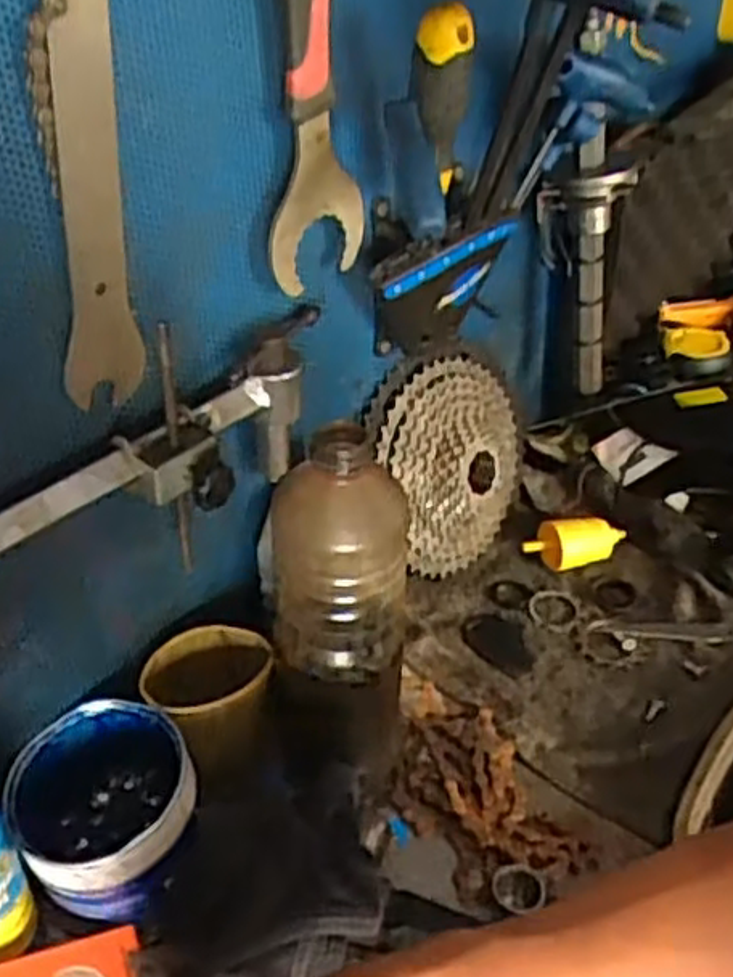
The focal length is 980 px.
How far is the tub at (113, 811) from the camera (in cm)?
55.9
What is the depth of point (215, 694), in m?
0.589
